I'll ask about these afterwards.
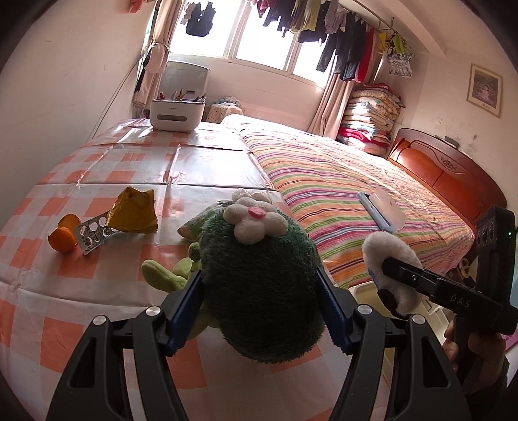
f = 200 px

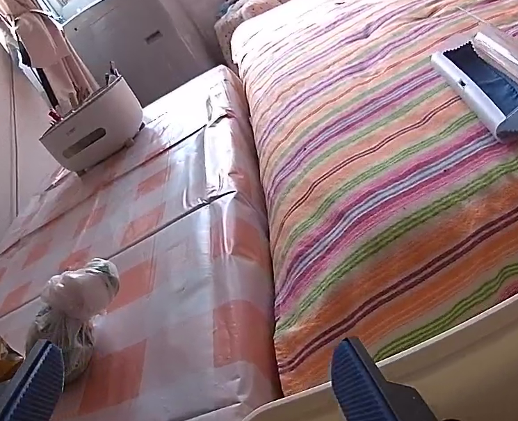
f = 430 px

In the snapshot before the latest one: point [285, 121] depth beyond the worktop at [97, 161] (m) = 2.23
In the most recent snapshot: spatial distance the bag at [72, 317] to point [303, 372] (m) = 0.17
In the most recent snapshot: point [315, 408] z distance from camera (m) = 0.19
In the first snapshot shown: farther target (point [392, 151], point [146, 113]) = point [392, 151]
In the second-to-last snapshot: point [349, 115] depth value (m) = 2.33
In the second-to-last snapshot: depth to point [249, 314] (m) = 0.09
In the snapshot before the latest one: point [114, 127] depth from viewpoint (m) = 0.58
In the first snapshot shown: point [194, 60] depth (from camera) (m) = 1.77
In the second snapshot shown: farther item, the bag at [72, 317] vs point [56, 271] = point [56, 271]
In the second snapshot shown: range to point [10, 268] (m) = 0.61
